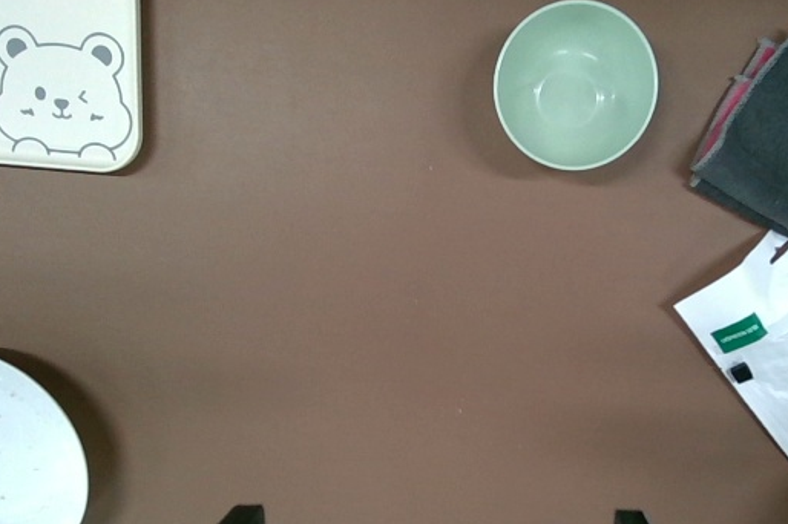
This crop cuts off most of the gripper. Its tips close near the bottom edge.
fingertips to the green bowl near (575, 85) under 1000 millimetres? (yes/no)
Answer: Yes.
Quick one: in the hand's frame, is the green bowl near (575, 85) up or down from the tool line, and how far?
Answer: 201 millimetres up.
